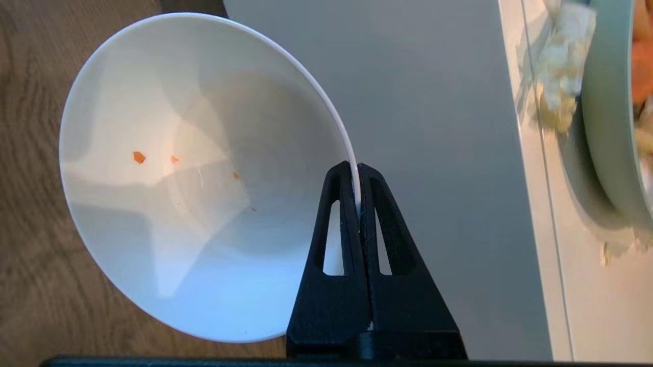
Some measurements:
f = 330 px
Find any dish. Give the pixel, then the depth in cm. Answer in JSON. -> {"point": [204, 174], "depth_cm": 17.4}
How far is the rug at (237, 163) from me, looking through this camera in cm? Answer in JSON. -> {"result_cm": null}
